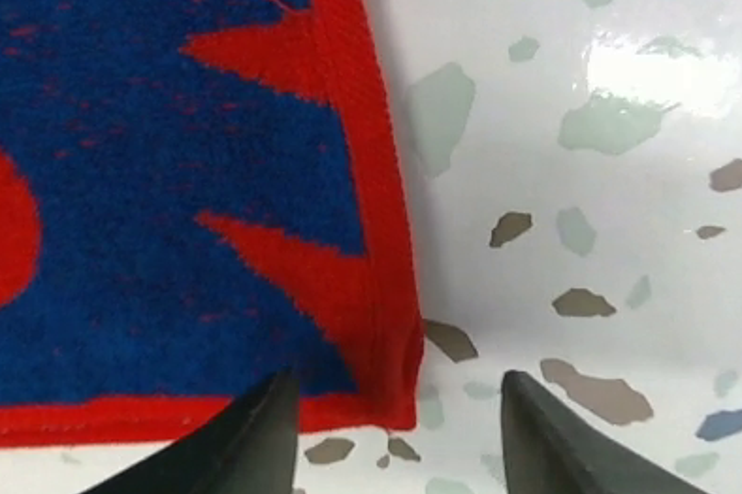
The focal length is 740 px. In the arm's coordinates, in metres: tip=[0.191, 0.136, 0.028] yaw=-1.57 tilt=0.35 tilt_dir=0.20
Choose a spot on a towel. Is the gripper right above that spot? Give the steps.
Towel: at (95, 185)
Spot straight below the gripper: (403, 347)
Gap right in the picture ≈ -0.061 m
Gap up in the picture ≈ 0.037 m
Picture right, in the arm's axes = (cos(yaw), sin(yaw)) = (cos(-1.57), sin(-1.57)) = (0.001, -1.000)
Picture up, in the arm's axes = (-sin(yaw), cos(yaw)) = (1.000, 0.001)
Move = gap right × picture right + gap up × picture up = -0.061 × (0.001, -1.000) + 0.037 × (1.000, 0.001) = (0.037, 0.061) m
Goal = tip + move = (0.191, 0.136) + (0.037, 0.061) = (0.228, 0.197) m
Distance to move = √(0.037² + 0.061²) = 0.071 m
Lined up (within 0.02 m)? 0.071 ≥ 0.02, so no
